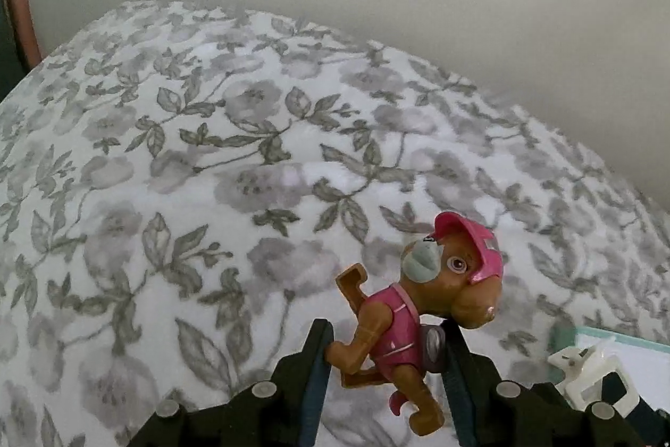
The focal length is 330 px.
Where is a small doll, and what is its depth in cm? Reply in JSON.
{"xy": [452, 270], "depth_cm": 10.8}
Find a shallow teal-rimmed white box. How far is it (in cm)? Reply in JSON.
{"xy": [564, 337], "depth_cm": 23.1}
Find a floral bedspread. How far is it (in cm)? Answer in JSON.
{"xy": [166, 200], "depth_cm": 22.1}
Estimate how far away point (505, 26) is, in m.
0.343
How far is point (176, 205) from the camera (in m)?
0.221
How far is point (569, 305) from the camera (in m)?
0.265
